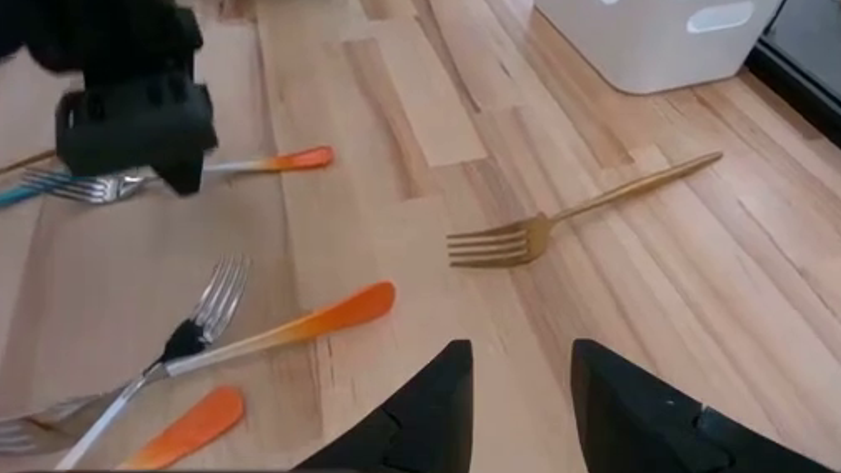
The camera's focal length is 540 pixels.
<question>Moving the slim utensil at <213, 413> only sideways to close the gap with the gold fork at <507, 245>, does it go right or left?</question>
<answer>right</answer>
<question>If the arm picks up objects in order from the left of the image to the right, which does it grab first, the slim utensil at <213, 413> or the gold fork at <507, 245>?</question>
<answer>the slim utensil</answer>
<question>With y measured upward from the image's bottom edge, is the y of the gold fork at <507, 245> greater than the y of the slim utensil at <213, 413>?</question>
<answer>yes</answer>
